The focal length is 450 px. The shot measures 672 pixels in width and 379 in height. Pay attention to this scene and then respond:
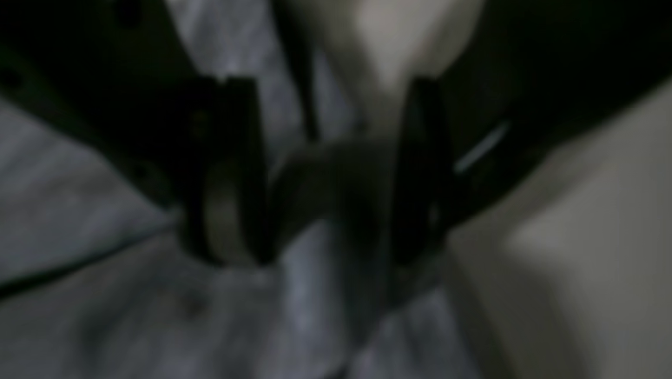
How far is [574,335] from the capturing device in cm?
12.7

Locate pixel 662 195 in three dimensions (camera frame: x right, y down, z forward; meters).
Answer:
(0.092, 0.002, 0.134)

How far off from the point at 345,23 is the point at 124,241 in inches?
4.38

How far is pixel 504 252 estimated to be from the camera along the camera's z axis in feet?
0.45

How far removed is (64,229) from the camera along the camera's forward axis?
6.05 inches

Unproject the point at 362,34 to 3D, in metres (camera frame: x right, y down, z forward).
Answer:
(0.010, -0.057, 0.166)

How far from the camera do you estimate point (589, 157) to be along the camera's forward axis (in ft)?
0.46

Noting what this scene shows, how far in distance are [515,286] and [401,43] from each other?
0.298 ft

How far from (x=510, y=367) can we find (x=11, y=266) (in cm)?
16.1

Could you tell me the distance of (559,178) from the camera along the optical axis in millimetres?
140

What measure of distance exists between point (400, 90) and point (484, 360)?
90mm

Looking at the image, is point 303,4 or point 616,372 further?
point 303,4

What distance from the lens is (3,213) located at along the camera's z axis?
160 mm

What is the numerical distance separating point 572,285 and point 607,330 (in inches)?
0.52

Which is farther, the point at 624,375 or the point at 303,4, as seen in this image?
the point at 303,4

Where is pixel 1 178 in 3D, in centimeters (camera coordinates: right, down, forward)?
(-12.2, -0.4, 16.6)

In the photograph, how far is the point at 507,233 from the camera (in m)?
0.14

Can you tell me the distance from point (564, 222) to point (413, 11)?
8.9 cm

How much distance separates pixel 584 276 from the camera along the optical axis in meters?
0.13

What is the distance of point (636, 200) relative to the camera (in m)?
0.13
